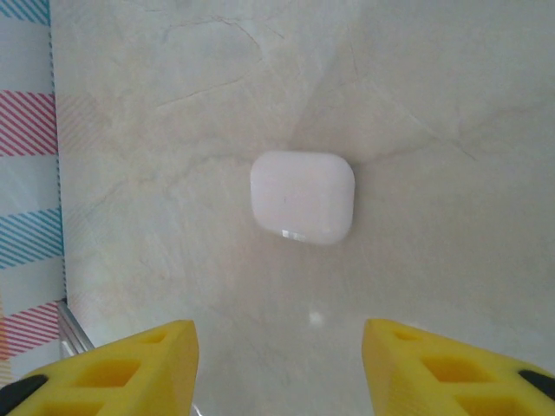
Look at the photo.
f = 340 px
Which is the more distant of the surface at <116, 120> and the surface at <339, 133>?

surface at <116, 120>

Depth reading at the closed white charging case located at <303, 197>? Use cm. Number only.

16.0

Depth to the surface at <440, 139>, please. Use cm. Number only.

13.3

